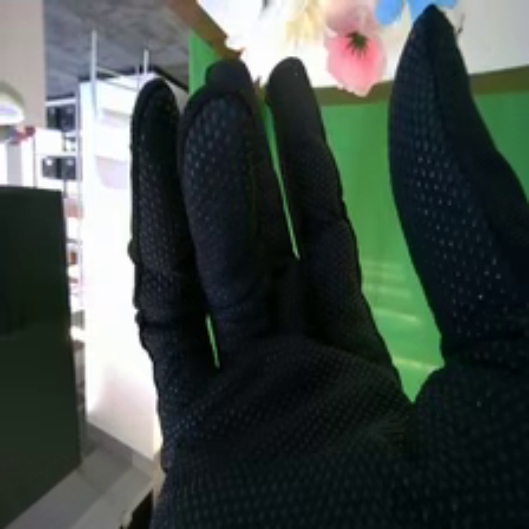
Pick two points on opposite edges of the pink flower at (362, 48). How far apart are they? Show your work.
Physical span ≈ 4.6 cm
Edges: (327, 48), (383, 48)
Apparent span = 383 - 327 = 56 px
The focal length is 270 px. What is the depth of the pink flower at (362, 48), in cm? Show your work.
Depth = focal length * physical span / apparent span = 270 * 4.6 / 56 = 22.2 cm
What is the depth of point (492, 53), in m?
0.241
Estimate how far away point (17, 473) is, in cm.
50.6
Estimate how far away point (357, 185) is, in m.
0.700
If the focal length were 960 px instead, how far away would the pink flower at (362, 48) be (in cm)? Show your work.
Depth = focal length * physical span / apparent span = 960 * 4.6 / 56 = 78.9 cm
